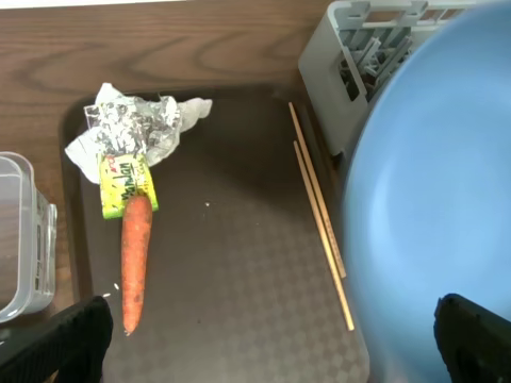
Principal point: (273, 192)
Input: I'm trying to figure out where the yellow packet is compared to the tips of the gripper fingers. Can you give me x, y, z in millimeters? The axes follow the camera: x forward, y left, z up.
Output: (279, 160, 45)
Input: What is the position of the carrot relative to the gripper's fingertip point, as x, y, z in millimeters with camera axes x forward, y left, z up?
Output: (256, 138, 6)
